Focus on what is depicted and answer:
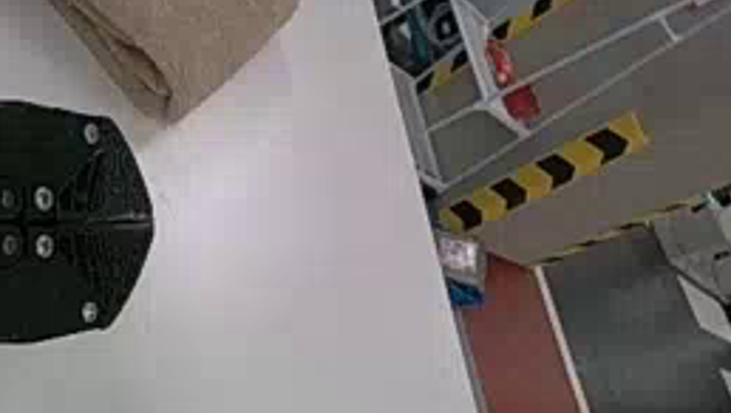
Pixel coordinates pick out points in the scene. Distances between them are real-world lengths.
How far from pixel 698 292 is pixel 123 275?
746.5 cm

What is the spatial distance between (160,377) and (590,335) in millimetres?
3447

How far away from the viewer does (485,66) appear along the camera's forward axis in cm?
212.4

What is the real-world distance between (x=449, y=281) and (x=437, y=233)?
18.3 cm

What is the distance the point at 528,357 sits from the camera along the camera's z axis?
8.686ft

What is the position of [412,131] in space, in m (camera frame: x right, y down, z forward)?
(0.181, -0.293, 2.421)

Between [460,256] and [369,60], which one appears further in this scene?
[460,256]

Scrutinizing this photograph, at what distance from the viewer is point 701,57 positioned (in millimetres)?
1931

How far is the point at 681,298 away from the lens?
5732 millimetres

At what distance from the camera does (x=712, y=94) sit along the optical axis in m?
1.903

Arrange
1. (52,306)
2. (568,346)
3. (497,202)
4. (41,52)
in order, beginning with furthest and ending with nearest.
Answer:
(568,346)
(497,202)
(41,52)
(52,306)

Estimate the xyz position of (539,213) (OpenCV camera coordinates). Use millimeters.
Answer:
(678, 29, 2409)

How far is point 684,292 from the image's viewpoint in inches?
238.09

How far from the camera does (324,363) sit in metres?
0.338

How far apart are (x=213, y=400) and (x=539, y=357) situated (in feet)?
8.744

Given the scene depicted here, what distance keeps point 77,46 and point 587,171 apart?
80.46 inches

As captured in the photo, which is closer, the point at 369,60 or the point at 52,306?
the point at 52,306

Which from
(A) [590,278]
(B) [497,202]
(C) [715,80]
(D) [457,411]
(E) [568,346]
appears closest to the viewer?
(D) [457,411]

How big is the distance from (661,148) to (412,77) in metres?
1.086

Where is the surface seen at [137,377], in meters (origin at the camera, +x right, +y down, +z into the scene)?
(-0.093, 0.070, 0.247)

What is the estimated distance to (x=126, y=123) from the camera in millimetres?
299

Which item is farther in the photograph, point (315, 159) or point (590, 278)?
point (590, 278)

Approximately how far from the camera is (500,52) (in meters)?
2.155
